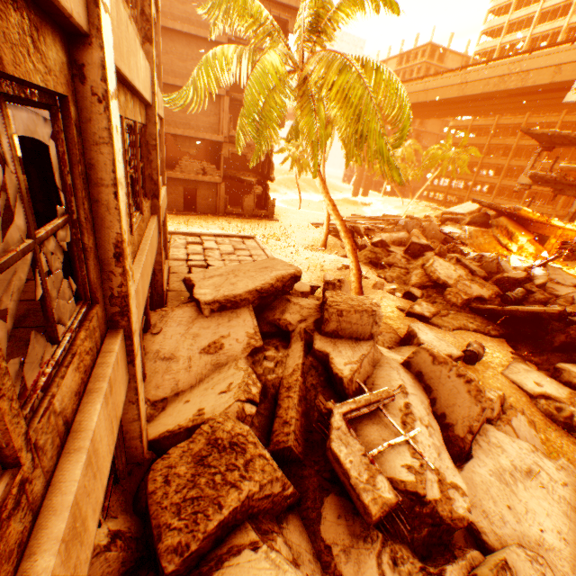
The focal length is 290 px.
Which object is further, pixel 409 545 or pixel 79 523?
pixel 409 545

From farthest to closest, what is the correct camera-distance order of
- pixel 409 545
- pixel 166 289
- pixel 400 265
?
pixel 400 265 → pixel 166 289 → pixel 409 545

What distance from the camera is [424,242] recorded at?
1738cm

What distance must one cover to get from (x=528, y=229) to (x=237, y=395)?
94.5 feet

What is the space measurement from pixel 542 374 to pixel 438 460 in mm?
7394

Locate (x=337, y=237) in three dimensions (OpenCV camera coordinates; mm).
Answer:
(3889, -3959, 22422)

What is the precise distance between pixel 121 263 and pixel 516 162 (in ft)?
200

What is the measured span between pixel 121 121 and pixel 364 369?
5362mm

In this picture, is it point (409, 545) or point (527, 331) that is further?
point (527, 331)

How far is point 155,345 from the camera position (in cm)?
622

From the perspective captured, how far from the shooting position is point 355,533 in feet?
11.3

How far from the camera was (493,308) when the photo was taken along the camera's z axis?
11602mm

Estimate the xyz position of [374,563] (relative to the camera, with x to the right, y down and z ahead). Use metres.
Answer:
(0.95, 3.02, 3.16)

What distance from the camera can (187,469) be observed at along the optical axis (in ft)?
10.2

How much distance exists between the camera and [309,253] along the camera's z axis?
18344 mm

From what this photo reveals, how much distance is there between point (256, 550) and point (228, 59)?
12486 mm

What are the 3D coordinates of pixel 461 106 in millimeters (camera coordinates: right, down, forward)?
(26582, -27824, 44188)

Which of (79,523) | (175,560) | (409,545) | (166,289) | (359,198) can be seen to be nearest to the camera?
(79,523)

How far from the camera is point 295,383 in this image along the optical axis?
5.14 m

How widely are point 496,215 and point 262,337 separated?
27687 mm

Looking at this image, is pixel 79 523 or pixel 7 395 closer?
pixel 7 395

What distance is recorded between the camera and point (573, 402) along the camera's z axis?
8016 millimetres

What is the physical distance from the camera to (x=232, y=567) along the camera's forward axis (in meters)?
2.52
